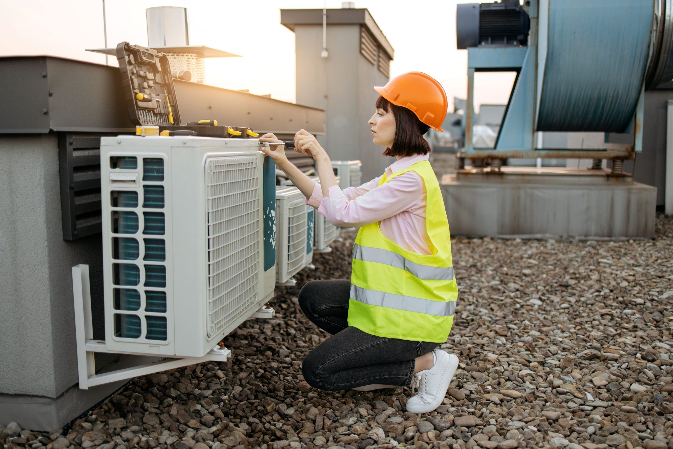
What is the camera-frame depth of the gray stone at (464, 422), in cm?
233.4
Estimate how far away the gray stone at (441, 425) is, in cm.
230.3
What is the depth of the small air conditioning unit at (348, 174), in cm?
502.0
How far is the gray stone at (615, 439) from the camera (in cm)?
218.0
